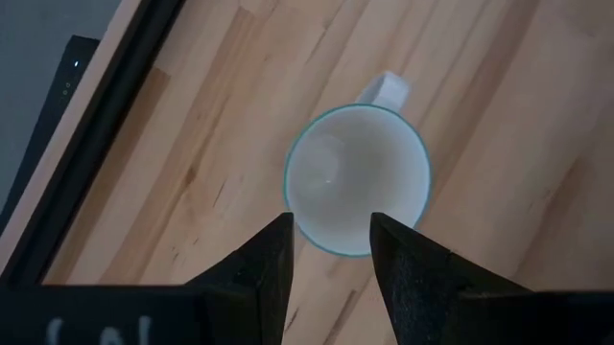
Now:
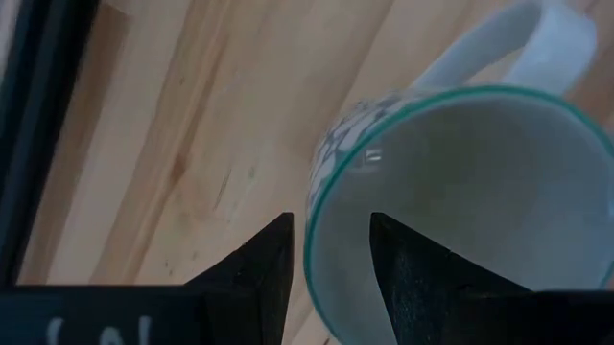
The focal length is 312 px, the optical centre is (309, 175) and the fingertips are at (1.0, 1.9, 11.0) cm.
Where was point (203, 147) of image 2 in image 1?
[209, 161]
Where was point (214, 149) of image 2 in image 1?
[216, 162]
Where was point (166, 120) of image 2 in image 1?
[185, 142]
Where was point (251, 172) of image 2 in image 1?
[241, 178]
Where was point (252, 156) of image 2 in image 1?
[242, 168]
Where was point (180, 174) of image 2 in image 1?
[191, 180]
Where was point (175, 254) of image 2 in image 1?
[181, 240]
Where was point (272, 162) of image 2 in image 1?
[256, 171]
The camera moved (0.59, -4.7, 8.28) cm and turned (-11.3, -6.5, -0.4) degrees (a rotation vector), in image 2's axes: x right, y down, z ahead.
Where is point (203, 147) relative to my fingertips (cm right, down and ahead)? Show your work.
In image 1: (209, 161)
Lens distortion: small
Corrected for the turn = (209, 161) rotated by (11.3, 6.5, 0.4) degrees = (245, 99)
Disparity in y = 99 - 147 = -48 px
Pixels from centre = 99 - 175 = -76 px
Depth = (focal length * move down - pixels from centre * move ahead) / disparity = (312 * (-4.7) - (-76) * 8.28) / (-48) = (-1466.4 - (-629.28)) / (-48) = -837.12 / (-48) = 17.4 cm
Right of the camera = (x - centre x) * depth / focal length = (203 - 309) * 17.4 / 312 = -5.9 cm
Down from the camera = (y - centre y) * depth / focal length = (147 - 175) * 17.4 / 312 = -1.6 cm
From the fingertips = (right, down, depth) - fingertips = (-5.9, -1.6, 17.4) - (1.0, 1.9, 11.0) = (-6.9, -3.5, 6.4) cm
Between the fingers? no
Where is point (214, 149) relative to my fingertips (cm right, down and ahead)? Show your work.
In image 1: (216, 162)
Lens distortion: small
Corrected for the turn = (216, 162) rotated by (11.3, 6.5, 0.4) degrees = (252, 100)
Disparity in y = 100 - 149 = -49 px
Pixels from centre = 100 - 175 = -75 px
Depth = (focal length * move down - pixels from centre * move ahead) / disparity = (312 * (-4.7) - (-75) * 8.28) / (-49) = (-1466.4 - (-621)) / (-49) = -845.4 / (-49) = 17.3 cm
Right of the camera = (x - centre x) * depth / focal length = (214 - 309) * 17.3 / 312 = -5.3 cm
Down from the camera = (y - centre y) * depth / focal length = (149 - 175) * 17.3 / 312 = -1.4 cm
From the fingertips = (right, down, depth) - fingertips = (-5.3, -1.4, 17.3) - (1.0, 1.9, 11.0) = (-6.3, -3.3, 6.3) cm
Between the fingers? no
